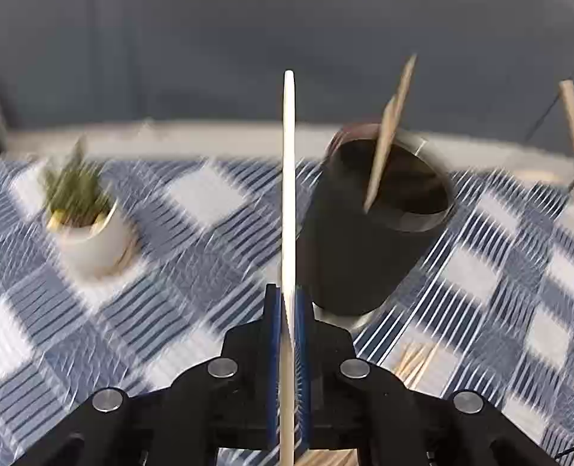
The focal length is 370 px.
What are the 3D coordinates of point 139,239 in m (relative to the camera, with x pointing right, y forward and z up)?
(-0.154, 0.366, -0.008)

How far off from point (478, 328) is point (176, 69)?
0.47 meters

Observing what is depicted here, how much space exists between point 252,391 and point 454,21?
1.655 ft

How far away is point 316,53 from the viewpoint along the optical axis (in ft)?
1.39

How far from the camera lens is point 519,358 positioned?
0.35 metres

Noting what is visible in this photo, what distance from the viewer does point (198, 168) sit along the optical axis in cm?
44.1

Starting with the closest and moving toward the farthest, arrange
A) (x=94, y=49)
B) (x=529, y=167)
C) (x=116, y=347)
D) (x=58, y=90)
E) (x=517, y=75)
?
(x=116, y=347) < (x=94, y=49) < (x=58, y=90) < (x=517, y=75) < (x=529, y=167)

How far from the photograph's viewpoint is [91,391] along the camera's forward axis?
10.41 inches

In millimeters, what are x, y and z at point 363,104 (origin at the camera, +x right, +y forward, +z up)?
(110, 499, 183)

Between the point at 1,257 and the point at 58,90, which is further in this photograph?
the point at 58,90

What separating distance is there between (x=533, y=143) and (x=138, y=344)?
761mm

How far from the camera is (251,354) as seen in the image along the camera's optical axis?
0.292 ft

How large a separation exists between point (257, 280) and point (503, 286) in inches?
12.36

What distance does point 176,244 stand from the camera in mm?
373

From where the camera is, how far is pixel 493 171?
556 millimetres

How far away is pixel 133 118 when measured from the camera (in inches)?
17.90

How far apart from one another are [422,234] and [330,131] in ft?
1.09

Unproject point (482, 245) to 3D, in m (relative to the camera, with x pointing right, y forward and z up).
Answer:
(0.266, 0.452, -0.021)

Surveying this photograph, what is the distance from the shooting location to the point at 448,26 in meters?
0.40

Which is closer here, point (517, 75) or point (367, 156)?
point (367, 156)

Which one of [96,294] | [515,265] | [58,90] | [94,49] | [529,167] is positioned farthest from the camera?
[529,167]

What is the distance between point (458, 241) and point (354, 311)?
0.694 feet

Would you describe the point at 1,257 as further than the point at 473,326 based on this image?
No
